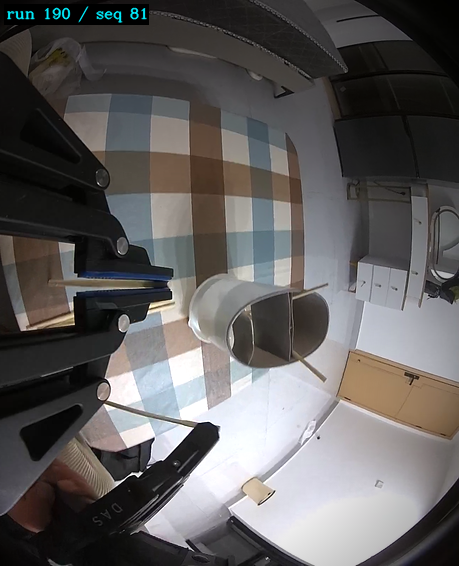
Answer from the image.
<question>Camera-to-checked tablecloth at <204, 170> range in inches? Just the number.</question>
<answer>12.2</answer>
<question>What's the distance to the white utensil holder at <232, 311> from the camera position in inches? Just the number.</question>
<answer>10.0</answer>
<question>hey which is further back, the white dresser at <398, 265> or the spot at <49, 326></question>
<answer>white dresser at <398, 265></answer>
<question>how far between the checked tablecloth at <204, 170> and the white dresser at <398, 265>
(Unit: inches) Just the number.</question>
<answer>71.6</answer>
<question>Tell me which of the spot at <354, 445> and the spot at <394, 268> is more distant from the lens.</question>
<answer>spot at <354, 445></answer>
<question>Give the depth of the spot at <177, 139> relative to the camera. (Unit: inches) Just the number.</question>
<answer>10.7</answer>
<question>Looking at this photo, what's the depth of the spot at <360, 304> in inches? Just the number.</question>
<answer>79.4</answer>
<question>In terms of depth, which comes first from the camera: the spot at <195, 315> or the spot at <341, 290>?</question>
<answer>spot at <195, 315></answer>
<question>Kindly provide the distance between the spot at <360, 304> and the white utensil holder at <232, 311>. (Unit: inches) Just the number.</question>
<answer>92.6</answer>
